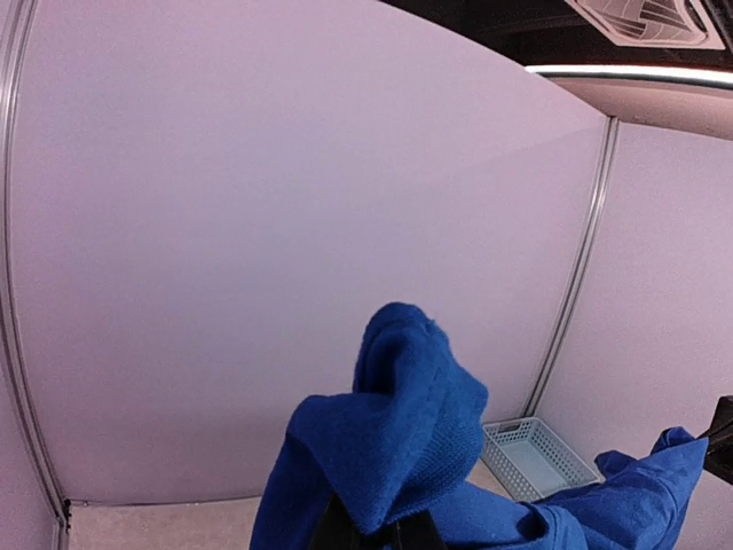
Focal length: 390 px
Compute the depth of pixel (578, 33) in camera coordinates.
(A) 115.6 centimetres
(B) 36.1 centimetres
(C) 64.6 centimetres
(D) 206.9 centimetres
(D)
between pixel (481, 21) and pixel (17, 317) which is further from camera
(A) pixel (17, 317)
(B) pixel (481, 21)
(B)
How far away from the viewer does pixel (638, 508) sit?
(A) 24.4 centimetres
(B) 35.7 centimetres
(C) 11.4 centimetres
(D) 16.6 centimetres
(D)
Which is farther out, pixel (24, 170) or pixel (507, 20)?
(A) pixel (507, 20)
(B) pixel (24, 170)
(A)
